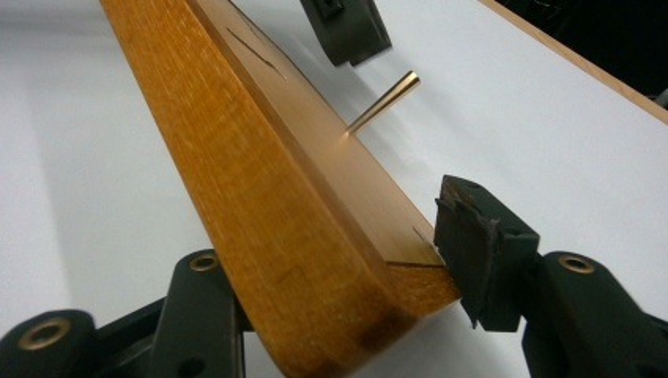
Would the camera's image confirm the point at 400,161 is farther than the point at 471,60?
No

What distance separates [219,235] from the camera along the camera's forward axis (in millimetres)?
64

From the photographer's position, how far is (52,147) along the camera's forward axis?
16.1 centimetres

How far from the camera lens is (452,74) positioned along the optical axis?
10.89 inches

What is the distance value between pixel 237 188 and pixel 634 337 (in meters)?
0.068

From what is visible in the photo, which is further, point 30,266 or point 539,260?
point 30,266

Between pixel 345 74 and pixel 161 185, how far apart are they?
5.83 inches

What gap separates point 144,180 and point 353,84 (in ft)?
0.487

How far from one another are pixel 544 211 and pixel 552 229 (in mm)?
12

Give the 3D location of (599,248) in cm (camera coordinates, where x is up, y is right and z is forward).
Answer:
(-3.3, 14.8, 18.9)

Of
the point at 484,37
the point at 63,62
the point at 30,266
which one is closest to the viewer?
the point at 30,266

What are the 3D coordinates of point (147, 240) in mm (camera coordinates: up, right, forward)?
(-22, -78, 142)

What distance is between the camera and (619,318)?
0.054 metres

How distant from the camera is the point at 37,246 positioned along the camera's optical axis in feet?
0.432

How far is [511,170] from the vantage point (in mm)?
215

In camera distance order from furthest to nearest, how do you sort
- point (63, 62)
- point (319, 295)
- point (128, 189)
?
point (63, 62) > point (128, 189) > point (319, 295)

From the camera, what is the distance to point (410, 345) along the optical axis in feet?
0.443

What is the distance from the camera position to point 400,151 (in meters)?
0.206

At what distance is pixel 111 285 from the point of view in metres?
0.128

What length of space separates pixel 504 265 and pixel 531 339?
16 mm

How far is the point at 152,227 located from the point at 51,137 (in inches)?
2.91

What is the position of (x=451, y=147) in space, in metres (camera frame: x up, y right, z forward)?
(0.026, 0.075, 0.218)
